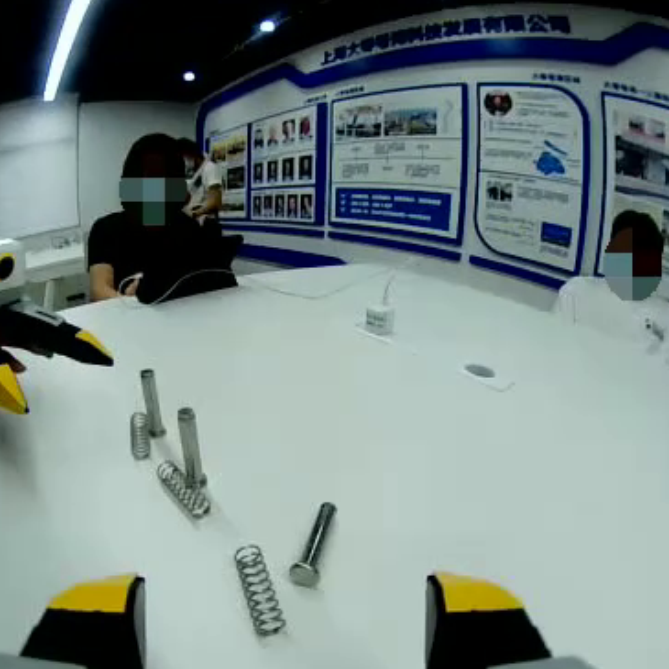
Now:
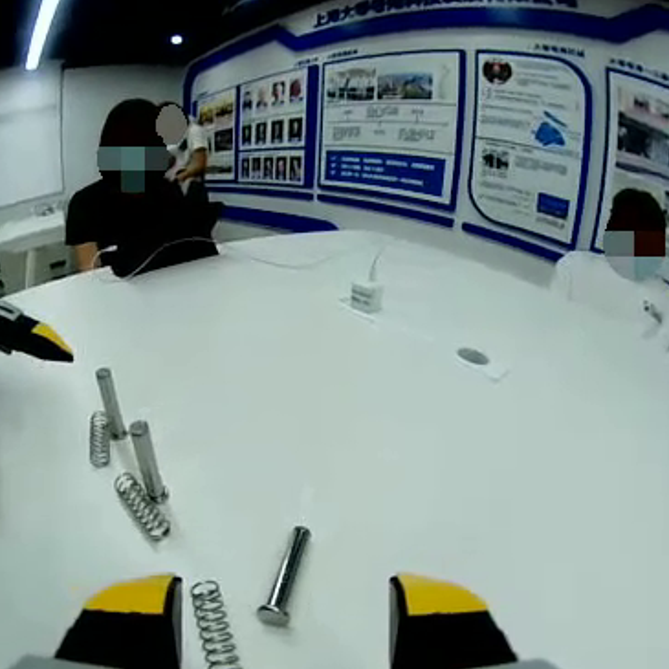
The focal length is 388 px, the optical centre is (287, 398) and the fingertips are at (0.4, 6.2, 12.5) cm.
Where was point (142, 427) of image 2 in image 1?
[188, 413]
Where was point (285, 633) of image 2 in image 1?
[314, 594]
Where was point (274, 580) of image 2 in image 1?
[306, 545]
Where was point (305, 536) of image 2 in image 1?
[332, 511]
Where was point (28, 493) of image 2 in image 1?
[68, 479]
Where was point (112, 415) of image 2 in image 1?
[152, 414]
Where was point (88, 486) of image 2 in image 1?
[128, 475]
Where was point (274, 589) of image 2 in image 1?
[308, 551]
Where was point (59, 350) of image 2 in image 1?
[100, 355]
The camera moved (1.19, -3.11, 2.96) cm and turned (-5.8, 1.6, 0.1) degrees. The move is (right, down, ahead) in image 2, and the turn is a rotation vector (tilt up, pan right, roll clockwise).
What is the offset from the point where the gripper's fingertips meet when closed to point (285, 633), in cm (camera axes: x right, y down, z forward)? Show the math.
Match in image 1: (314, 594)
Lens distortion: too large to triangulate
Depth by eye ≈ 16.3 cm
Right of the camera ≈ -0.1 cm
Down from the camera ≈ 11.4 cm
From the fingertips = (right, down, depth) - fingertips = (-0.1, 11.4, 16.3) - (0.4, 6.2, 12.5) = (-0.5, 5.2, 3.8) cm
Is that point where the fingertips would close? no
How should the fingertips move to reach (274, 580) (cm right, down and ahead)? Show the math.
Match in image 1: (306, 545)
Lens distortion: too large to triangulate
Depth by eye ≈ 18.8 cm
Right of the camera ≈ -0.7 cm
Down from the camera ≈ 9.5 cm
From the fingertips = (right, down, depth) - fingertips = (-0.7, 9.5, 18.8) - (0.4, 6.2, 12.5) = (-1.1, 3.3, 6.3) cm
Is that point where the fingertips would close? no
